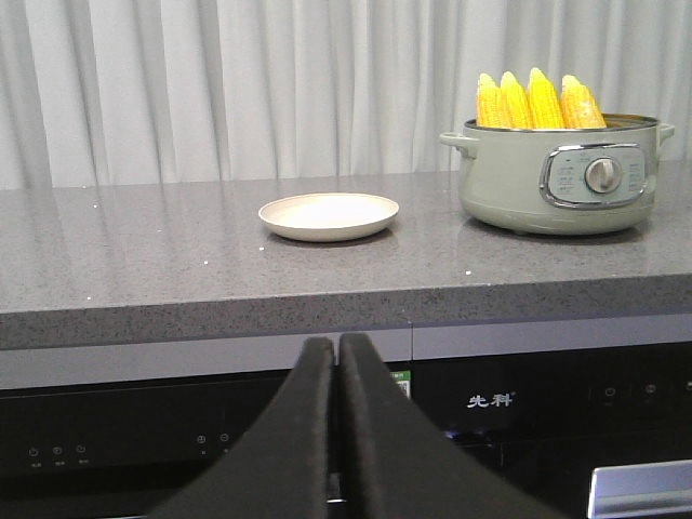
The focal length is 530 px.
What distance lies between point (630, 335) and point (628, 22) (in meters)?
0.796

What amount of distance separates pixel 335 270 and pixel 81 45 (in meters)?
0.809

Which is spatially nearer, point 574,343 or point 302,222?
point 574,343

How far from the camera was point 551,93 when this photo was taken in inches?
31.16

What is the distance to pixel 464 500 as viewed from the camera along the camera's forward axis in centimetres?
6.1

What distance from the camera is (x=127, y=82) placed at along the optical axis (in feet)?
3.549

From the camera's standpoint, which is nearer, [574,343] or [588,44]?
[574,343]

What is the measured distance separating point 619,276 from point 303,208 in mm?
440

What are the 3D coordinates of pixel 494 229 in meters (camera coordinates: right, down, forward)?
(0.216, -0.012, 0.720)

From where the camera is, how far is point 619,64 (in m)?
1.105

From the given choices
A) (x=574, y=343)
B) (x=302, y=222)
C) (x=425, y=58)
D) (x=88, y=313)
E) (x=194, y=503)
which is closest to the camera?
(x=194, y=503)

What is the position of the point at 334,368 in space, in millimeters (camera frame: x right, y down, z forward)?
(0, 25, 105)

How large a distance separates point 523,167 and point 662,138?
20.0 centimetres

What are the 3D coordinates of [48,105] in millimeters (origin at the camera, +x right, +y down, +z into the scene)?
(-572, -269, 1089)

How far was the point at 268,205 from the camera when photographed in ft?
2.579

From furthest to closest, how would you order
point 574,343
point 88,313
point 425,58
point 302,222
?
point 425,58
point 302,222
point 574,343
point 88,313

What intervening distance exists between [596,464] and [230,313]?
0.461m

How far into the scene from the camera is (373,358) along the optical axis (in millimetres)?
103

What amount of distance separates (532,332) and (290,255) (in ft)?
0.939

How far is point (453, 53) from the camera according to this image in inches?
43.44

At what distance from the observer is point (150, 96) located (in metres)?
1.114

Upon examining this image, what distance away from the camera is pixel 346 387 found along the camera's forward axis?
0.100 meters

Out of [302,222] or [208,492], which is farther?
[302,222]
